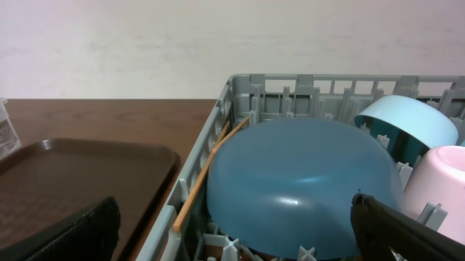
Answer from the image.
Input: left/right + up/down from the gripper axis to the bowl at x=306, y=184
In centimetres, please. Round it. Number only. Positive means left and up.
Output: [-6, -5]
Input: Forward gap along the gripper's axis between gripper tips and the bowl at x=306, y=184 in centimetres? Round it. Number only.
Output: 8
